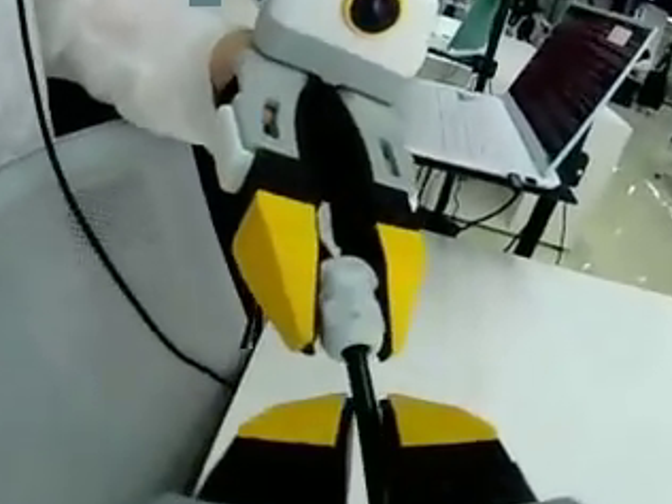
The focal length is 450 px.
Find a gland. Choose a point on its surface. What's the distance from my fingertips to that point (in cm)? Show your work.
Where the fingertips would meet: pixel (386, 404), depth ≈ 12.5 cm
Gland: pixel (347, 303), depth ≈ 12.9 cm
Forward = object depth - fingertip depth = 12.9 - 12.5 = 0.4 cm
Right of the fingertips ≈ -1.2 cm
Down from the fingertips ≈ -3.1 cm
Total distance = √(forward² + right² + down²) = √(0.4² + (-1.2)² + (-3.1)²) = 3.3 cm
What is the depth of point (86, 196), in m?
0.245
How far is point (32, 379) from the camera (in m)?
0.195
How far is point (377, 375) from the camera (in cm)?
41.6
